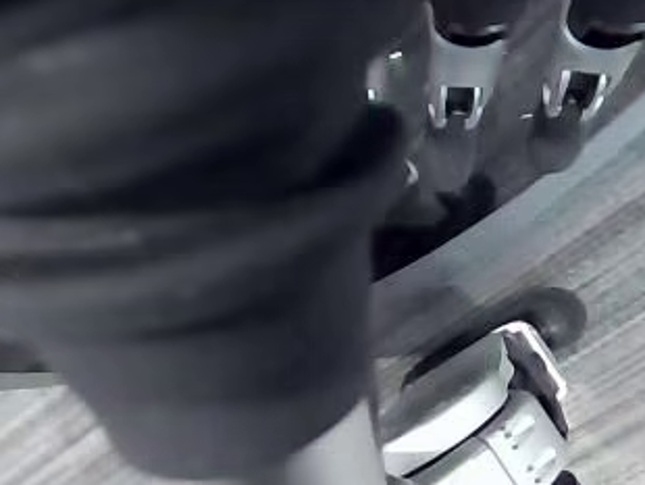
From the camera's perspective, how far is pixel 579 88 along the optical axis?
0.508ft

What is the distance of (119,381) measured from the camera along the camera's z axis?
0.070 metres

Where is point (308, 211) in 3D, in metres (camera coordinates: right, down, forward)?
(-0.001, -0.003, 0.061)

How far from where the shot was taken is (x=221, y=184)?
0.054m

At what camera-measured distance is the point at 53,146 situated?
0.052 metres

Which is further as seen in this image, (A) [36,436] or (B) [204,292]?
(A) [36,436]

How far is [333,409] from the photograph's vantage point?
0.081m

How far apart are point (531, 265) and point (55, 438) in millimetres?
618

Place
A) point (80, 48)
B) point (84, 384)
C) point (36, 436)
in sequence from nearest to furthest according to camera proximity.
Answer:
point (80, 48) → point (84, 384) → point (36, 436)

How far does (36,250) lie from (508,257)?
0.567 metres

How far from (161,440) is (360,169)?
39 millimetres

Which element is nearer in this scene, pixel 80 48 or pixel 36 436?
pixel 80 48

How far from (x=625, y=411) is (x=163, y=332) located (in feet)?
1.879

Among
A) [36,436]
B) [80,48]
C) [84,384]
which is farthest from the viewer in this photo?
[36,436]

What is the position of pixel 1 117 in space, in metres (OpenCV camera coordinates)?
(-0.023, -0.009, 0.050)

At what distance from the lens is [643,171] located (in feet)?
1.767

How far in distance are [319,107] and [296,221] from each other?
0.011 meters

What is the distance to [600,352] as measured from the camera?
55.0cm

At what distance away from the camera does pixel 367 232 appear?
71 mm

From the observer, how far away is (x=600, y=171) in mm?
554

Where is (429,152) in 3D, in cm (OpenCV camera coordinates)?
(3.3, -2.7, 18.9)
